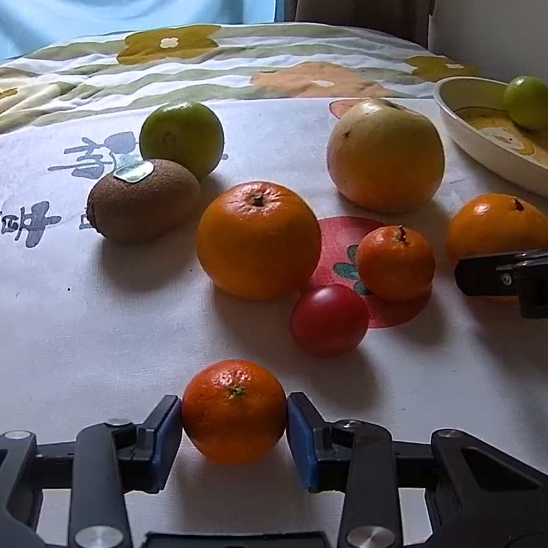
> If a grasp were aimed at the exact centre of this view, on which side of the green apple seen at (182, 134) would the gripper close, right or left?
right
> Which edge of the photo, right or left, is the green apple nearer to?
left
